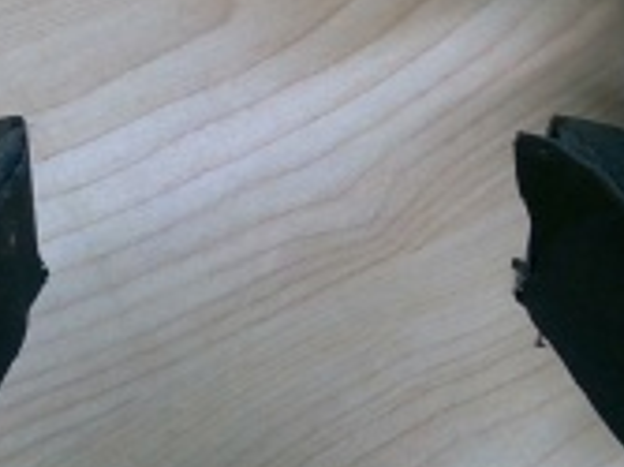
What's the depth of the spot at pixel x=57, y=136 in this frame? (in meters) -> 0.176m
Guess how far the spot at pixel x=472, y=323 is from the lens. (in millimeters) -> 178mm
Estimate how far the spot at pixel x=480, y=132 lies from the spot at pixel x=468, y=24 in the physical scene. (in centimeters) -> 3.4cm
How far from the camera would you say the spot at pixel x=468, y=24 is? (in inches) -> 8.5in
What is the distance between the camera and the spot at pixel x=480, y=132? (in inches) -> 7.9in
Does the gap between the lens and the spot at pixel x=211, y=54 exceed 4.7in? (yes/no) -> Yes
